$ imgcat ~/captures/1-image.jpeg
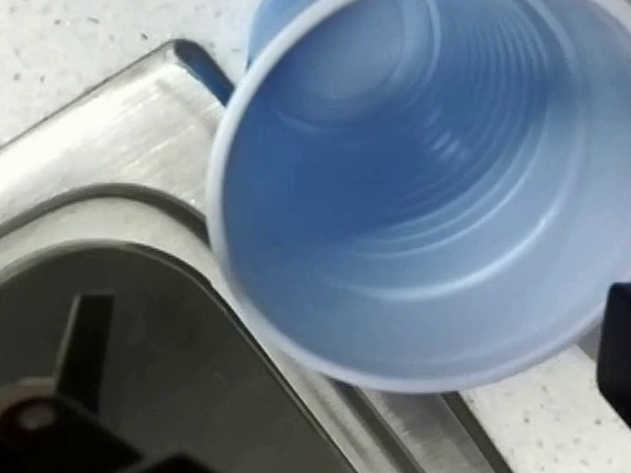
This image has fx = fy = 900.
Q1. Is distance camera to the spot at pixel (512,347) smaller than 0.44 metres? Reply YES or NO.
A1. YES

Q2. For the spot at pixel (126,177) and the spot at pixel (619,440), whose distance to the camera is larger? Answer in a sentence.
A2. Looking at the spot at pixel (126,177) and the spot at pixel (619,440), the one further back is the spot at pixel (619,440).

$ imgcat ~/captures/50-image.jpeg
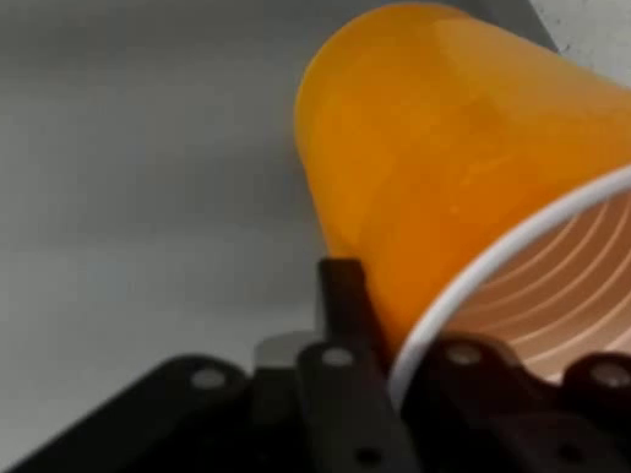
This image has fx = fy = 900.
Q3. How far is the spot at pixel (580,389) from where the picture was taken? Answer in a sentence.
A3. The distance between the camera and the spot at pixel (580,389) comes out to 0.127 metres.

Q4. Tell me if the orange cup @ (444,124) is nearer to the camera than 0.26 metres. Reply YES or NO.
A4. YES

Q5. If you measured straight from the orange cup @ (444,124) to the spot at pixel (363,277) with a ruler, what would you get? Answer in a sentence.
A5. Measured in 3D, the distance from the orange cup @ (444,124) to the spot at pixel (363,277) is 0.031 metres.

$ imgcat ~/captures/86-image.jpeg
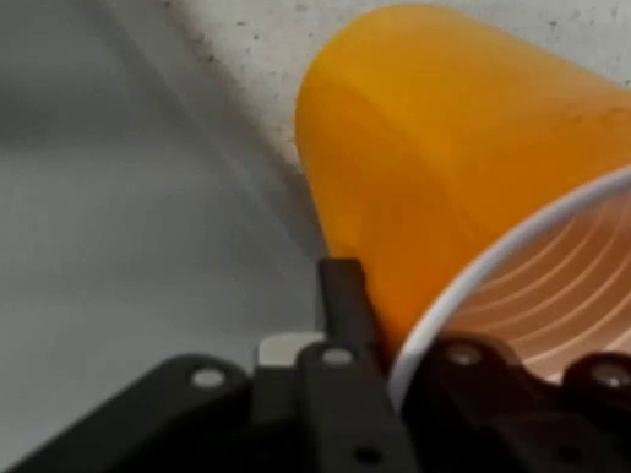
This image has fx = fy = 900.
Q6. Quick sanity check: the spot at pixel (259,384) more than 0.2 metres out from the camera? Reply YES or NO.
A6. NO

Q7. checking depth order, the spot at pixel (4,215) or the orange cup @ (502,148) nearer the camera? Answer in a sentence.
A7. Comparing the spot at pixel (4,215) with the orange cup @ (502,148), the nearer to the camera is the orange cup @ (502,148).

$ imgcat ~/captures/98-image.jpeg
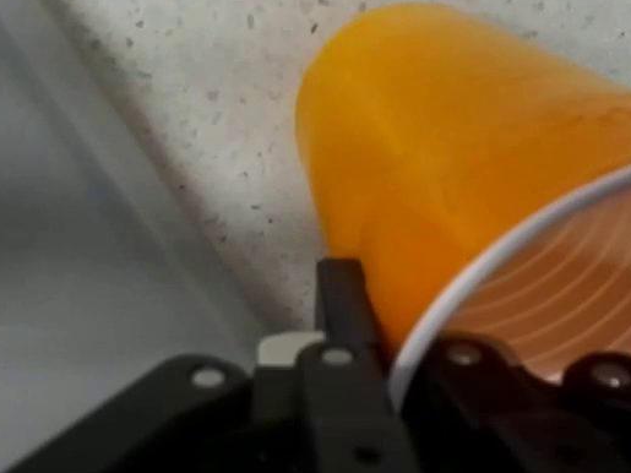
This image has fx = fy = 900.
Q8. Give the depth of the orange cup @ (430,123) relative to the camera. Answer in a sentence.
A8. The range from the camera to the orange cup @ (430,123) is 0.167 metres.

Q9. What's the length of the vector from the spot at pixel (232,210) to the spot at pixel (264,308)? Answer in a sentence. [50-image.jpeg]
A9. The Euclidean distance from the spot at pixel (232,210) to the spot at pixel (264,308) measures 0.045 metres.

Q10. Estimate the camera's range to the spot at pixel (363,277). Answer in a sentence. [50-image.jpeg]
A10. Seen from the camera, the spot at pixel (363,277) lies at a depth of 0.165 metres.

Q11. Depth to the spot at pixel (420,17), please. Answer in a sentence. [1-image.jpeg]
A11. The spot at pixel (420,17) sits 0.281 metres from the camera.

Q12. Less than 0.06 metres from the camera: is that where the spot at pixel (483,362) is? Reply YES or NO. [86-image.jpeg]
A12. NO

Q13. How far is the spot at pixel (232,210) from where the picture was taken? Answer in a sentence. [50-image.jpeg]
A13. The spot at pixel (232,210) has a depth from the camera of 0.308 metres.

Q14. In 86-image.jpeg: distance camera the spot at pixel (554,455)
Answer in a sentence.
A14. Measured from the camera, the spot at pixel (554,455) is 0.103 metres away.

